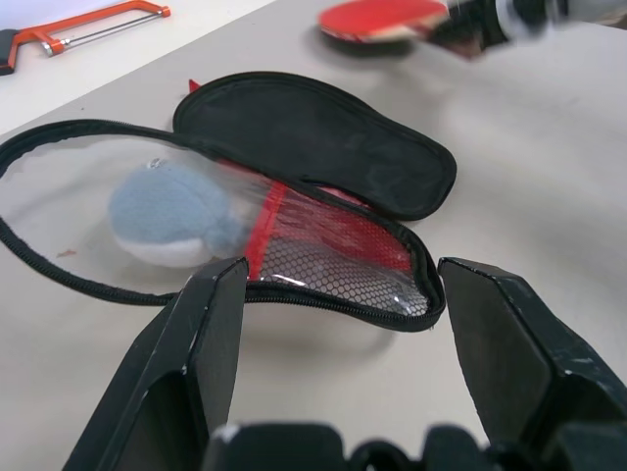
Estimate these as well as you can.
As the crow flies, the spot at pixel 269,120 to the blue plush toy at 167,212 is 17.4 cm.
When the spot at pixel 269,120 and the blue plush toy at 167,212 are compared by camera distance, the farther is the spot at pixel 269,120.
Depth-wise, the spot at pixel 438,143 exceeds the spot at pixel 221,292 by 26.8 cm.
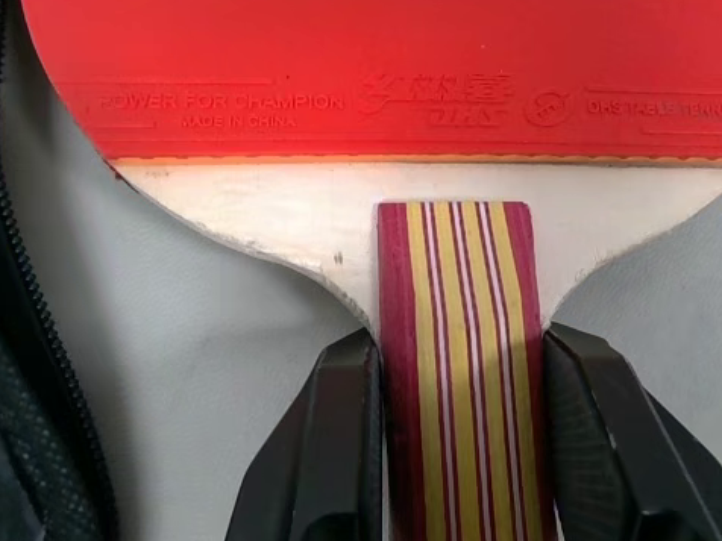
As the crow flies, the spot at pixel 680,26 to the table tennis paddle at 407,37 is 5.0 cm.
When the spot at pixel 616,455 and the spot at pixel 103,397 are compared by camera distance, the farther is the spot at pixel 103,397.
